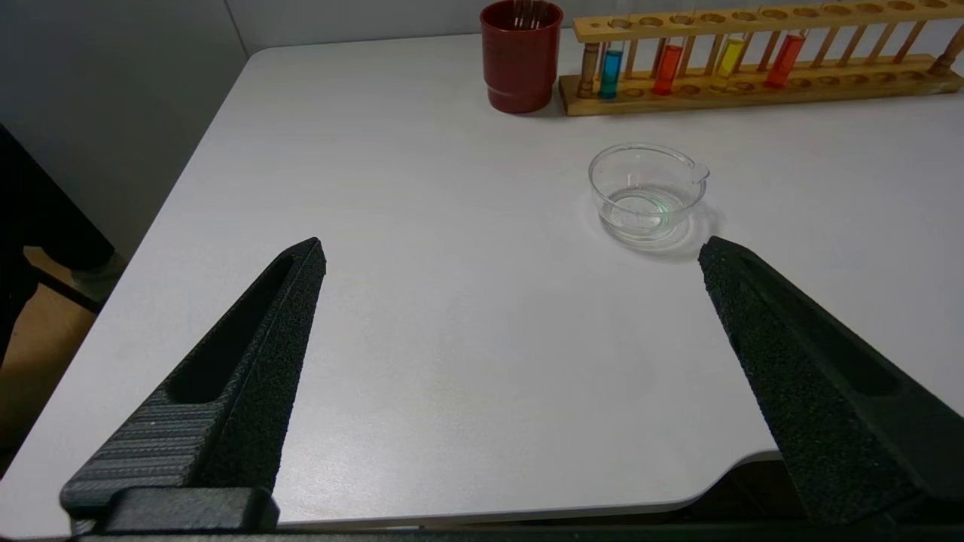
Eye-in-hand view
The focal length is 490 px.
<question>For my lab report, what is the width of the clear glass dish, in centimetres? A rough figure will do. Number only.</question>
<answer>9</answer>
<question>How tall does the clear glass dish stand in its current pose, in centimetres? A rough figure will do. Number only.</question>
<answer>3</answer>
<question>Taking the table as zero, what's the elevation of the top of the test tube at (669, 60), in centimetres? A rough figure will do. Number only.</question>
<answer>6</answer>
